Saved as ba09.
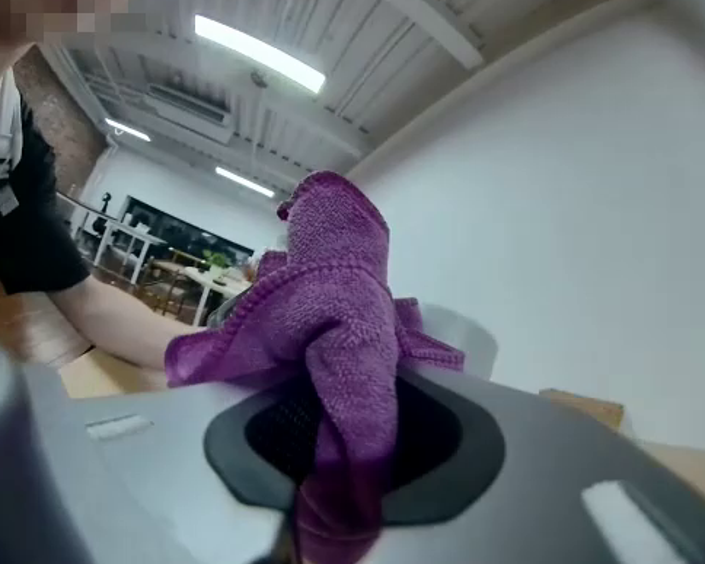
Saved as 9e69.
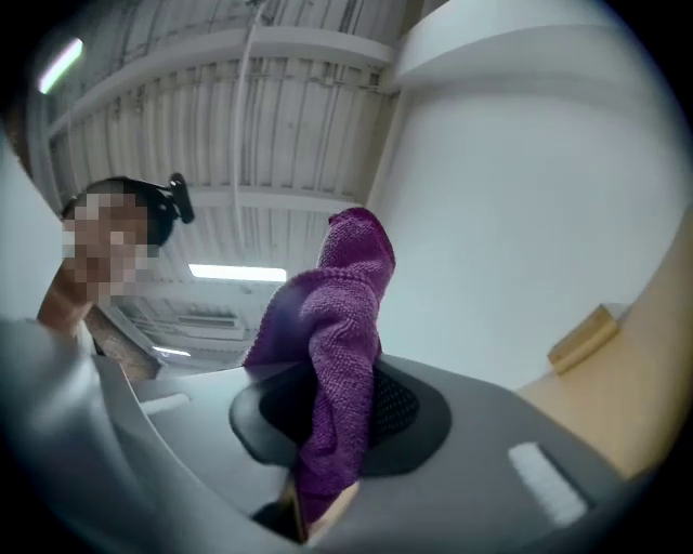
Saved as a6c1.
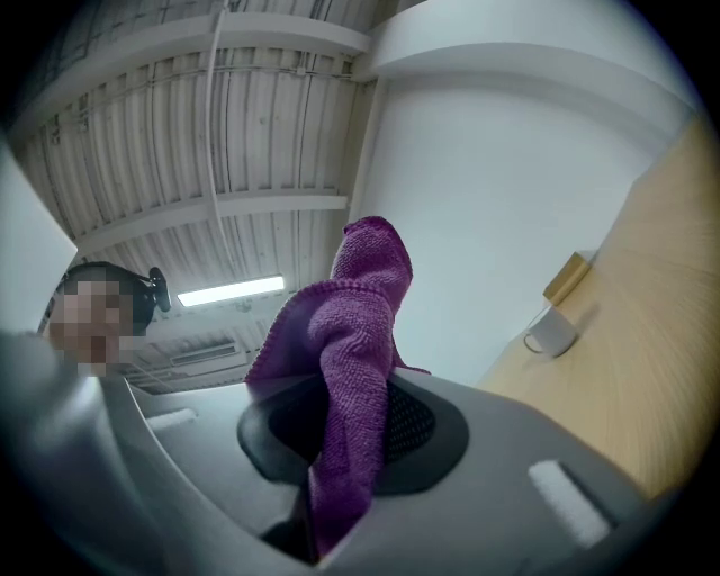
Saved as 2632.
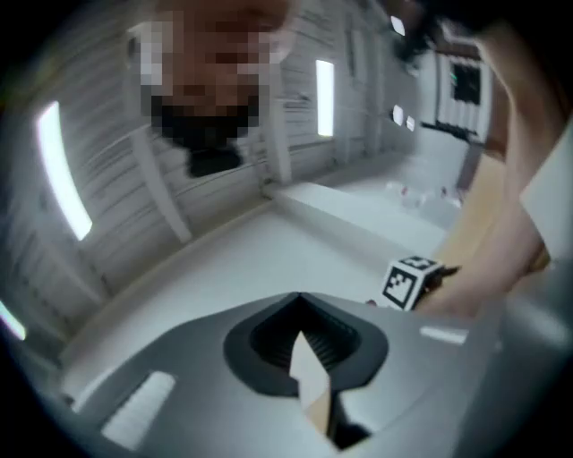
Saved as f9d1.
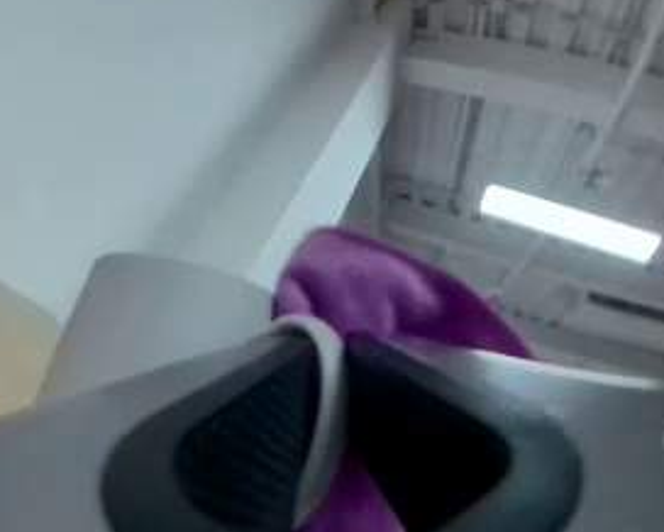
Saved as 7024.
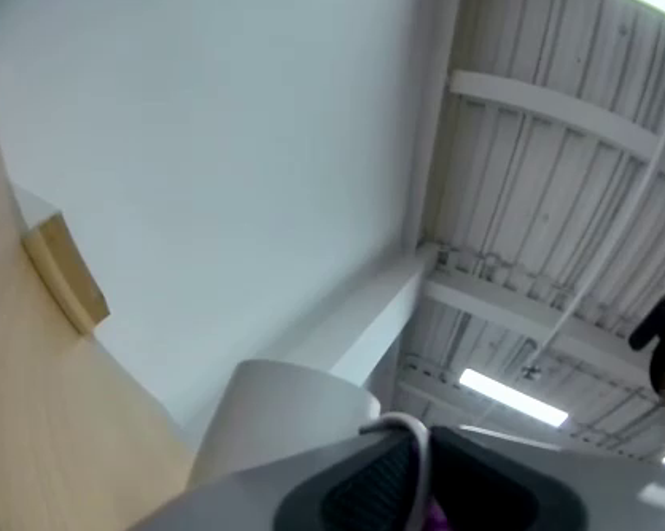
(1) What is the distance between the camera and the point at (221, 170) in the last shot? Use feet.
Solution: Looks like 2.2 ft.
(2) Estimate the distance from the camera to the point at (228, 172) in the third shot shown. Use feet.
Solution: Maybe 3.9 ft.
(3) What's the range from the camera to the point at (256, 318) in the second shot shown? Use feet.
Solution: 10.0 ft from the camera.
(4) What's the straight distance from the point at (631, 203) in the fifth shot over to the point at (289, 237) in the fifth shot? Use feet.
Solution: 8.1 ft
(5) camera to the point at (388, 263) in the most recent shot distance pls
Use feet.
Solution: 5.6 ft, roughly.
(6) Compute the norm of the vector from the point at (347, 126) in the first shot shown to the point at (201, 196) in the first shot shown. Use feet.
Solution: Looks like 9.8 ft.
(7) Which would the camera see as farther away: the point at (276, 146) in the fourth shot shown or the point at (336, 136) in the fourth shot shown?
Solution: The point at (336, 136) in the fourth shot shown is further away.
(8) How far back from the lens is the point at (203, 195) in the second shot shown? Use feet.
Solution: Around 4.0 ft.
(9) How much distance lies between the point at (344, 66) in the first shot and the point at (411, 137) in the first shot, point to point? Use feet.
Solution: Around 3.0 ft, point to point.
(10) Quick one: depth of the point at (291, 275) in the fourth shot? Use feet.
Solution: About 3.4 ft.
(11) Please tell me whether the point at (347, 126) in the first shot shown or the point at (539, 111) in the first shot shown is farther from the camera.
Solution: The point at (347, 126) in the first shot shown, by depth.
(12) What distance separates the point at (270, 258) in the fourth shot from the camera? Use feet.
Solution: 3.8 ft.
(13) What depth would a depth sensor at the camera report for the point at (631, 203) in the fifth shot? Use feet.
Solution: Its depth is about 7.2 ft.
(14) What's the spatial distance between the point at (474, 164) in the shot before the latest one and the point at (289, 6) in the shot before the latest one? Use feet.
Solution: Close to 6.4 ft.
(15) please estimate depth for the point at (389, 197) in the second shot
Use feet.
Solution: It's roughly 4.5 ft from the lens.
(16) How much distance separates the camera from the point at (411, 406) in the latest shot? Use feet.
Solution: That's 10.9 ft.
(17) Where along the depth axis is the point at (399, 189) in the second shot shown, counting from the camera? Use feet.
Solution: About 4.0 ft.
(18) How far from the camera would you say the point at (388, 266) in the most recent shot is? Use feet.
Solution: Estimated at 5.5 ft.
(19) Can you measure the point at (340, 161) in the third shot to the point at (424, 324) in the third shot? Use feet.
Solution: approx 5.9 ft
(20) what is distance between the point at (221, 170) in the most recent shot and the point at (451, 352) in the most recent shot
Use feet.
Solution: Roughly 8.7 ft.
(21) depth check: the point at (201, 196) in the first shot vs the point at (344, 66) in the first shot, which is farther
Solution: Probably the point at (201, 196) in the first shot.
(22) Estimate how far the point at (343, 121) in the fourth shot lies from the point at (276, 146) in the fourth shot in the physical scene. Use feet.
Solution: The distance is about 5.8 ft.
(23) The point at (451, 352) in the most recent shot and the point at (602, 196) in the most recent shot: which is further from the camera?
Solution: The point at (451, 352) in the most recent shot is the farther one.
